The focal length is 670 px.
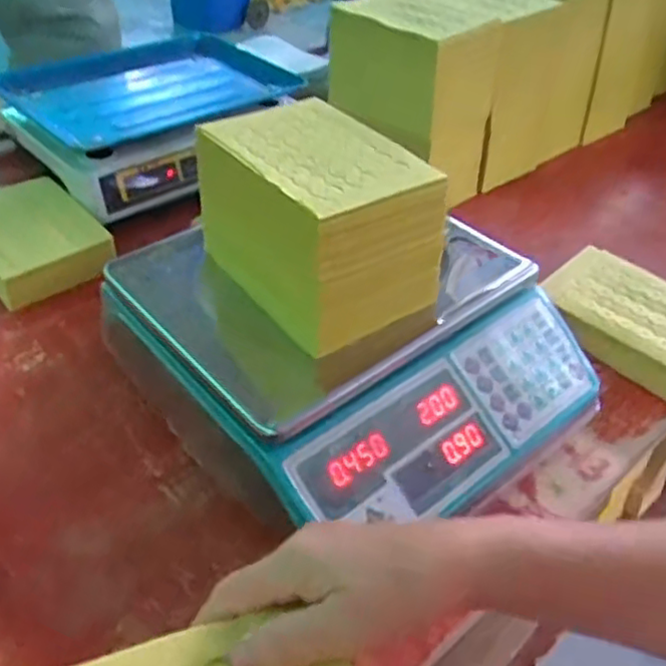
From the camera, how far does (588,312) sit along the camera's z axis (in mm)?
633

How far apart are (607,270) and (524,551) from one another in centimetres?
42.8

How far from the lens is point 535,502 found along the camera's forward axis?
1.719ft

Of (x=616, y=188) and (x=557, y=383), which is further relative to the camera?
(x=616, y=188)

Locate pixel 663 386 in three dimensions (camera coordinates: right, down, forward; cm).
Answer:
(28.9, 4.7, 60.3)

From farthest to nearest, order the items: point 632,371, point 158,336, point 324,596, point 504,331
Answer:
point 632,371 → point 504,331 → point 158,336 → point 324,596

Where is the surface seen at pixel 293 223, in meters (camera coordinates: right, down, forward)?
(-0.026, -0.071, 0.432)

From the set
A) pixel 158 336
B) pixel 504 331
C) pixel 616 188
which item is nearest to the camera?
pixel 158 336

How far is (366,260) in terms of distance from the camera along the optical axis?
455 mm

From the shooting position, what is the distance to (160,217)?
0.718 m

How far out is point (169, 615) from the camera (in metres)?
0.442

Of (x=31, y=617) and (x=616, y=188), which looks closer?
(x=31, y=617)

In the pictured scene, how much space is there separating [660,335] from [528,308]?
0.464ft

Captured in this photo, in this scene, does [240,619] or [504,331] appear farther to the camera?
[504,331]

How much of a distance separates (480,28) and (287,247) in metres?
0.449

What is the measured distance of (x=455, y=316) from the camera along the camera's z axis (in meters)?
0.536

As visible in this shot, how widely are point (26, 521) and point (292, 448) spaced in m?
0.202

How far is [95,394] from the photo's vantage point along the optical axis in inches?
22.19

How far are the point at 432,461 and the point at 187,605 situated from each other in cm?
19.1

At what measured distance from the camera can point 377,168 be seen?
47.0 centimetres

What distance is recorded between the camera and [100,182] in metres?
0.695

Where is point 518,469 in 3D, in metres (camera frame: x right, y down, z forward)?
(0.140, 0.103, 0.519)

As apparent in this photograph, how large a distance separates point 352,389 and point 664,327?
0.331 meters
